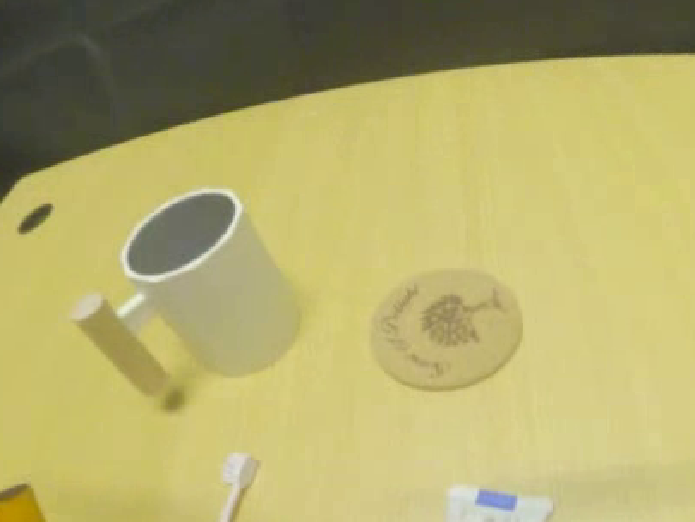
measured depth of the white cup @ 213,282 (millimetres): 280
Distance (the spot at pixel 91,510, the spot at pixel 373,127) (millimetres): 445
the round cork coaster @ 448,330 distance from viewpoint (millimetres): 306
distance camera to the spot at pixel 160,88 (millimetres): 662
the spot at pixel 321,462 depth (millimetres): 270
distance from camera to the spot at pixel 91,510 (millimetres): 283
the spot at pixel 598,449/the spot at pixel 373,127 farther from lens: spot at pixel 373,127
sensor-to-spot at pixel 256,107 distance (millimetres): 667
